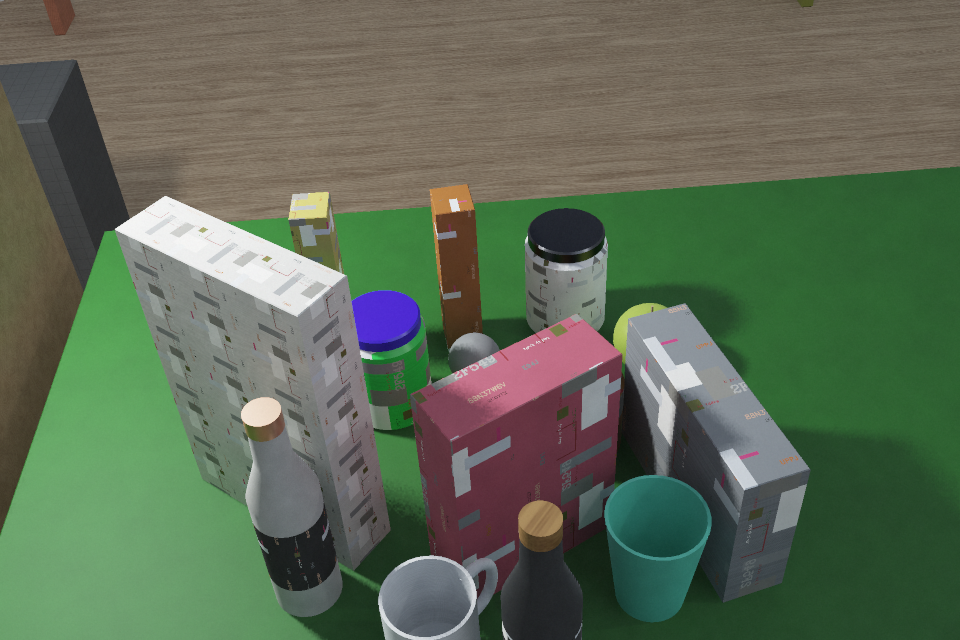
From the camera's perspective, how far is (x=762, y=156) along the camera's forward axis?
8.854 ft

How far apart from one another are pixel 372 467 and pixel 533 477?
148 mm

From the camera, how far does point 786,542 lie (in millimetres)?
869

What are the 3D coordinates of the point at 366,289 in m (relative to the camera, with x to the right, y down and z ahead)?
(-0.136, -0.037, 1.242)

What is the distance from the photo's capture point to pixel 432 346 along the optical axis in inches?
45.73

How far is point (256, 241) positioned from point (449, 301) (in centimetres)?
33.5

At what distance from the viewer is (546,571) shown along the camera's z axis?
708 mm

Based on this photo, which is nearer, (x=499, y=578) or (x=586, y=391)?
(x=586, y=391)

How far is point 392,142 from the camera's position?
2835 millimetres

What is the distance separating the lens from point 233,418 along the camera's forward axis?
903 mm

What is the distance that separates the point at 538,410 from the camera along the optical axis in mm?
799

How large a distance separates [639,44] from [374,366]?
2.43 meters

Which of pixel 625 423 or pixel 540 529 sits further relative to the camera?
pixel 625 423

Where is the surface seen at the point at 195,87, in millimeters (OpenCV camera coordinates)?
(-856, -700, 3118)

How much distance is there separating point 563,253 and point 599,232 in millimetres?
51

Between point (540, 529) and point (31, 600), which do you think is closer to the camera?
point (540, 529)

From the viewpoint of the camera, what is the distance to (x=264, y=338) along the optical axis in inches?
30.88
